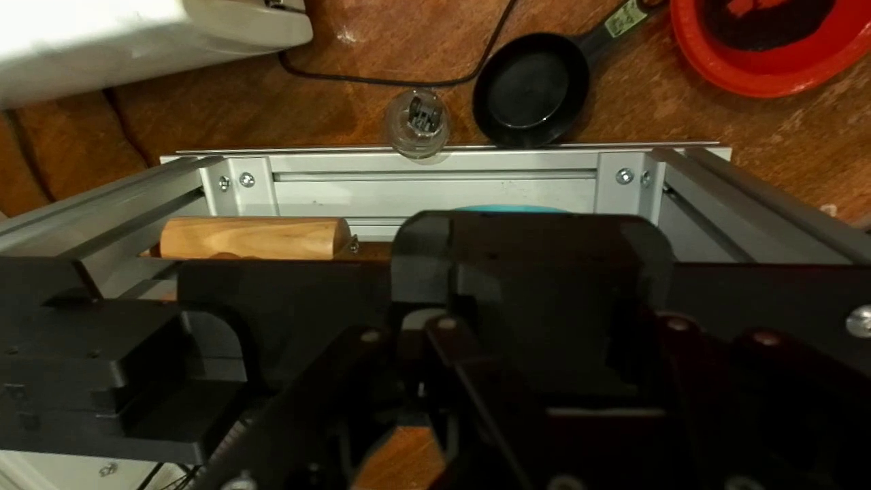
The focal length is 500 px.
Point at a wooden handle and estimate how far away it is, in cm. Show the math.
Location: (254, 237)
Edge pixels: (161, 237), (350, 239)
Size in pixels = √((350 - 161)² + (239 - 237)²) = 189 px
True size ≈ 11.9 cm
Depth = focal length · true size / size in pixels = 500 · 11.9 / 189 = 31.5 cm
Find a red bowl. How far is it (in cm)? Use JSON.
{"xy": [769, 79], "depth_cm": 35.4}
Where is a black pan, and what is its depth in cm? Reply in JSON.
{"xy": [531, 90], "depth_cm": 41.4}
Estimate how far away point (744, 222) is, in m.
0.236
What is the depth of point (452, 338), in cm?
11.9
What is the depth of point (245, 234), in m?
0.310
